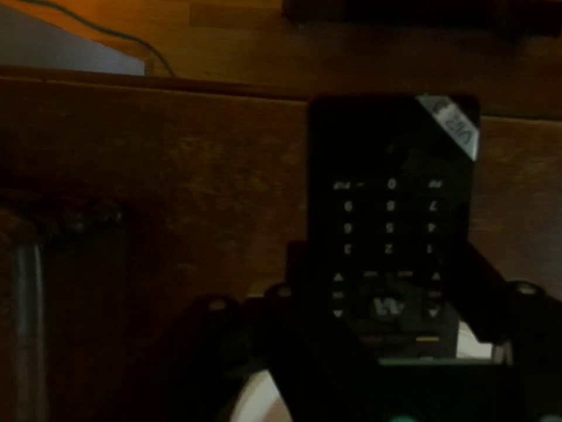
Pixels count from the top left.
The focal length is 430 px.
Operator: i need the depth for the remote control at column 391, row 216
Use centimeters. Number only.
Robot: 14.4
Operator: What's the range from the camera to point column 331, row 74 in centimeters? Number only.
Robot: 116.4
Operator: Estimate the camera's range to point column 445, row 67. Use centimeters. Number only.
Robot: 111.5
